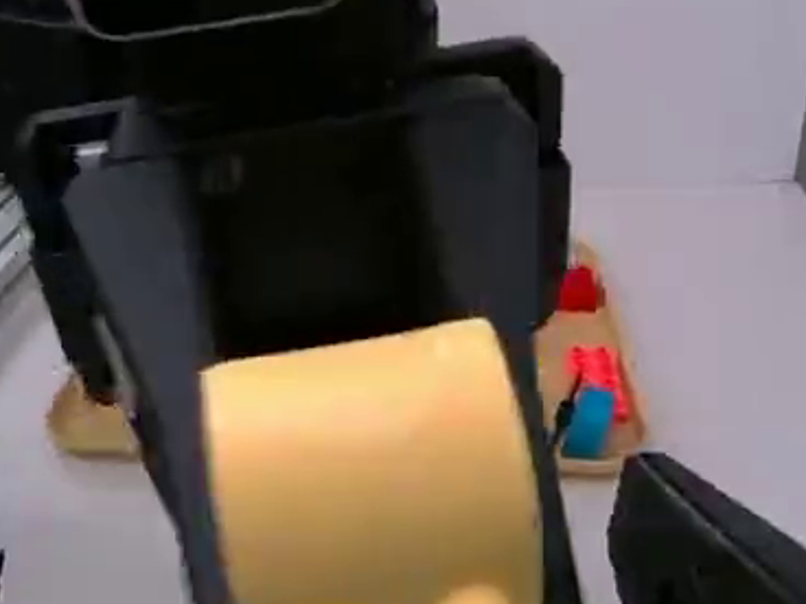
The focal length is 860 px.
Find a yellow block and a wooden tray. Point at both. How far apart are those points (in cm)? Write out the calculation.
Yellow block: at (373, 482), depth ≈ 8.4 cm
Wooden tray: at (568, 329), depth ≈ 61.7 cm
Offset in the image plane ≈ 19.8 cm
Depth offset = 61.7 − 8.4 = 53.3 cm
Total distance = √(offset in the image plane² + depth offset²) = √(19.8² + 53.3²) = 56.9 cm
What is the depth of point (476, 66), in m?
0.159
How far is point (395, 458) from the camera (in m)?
0.085
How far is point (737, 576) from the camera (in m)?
0.069
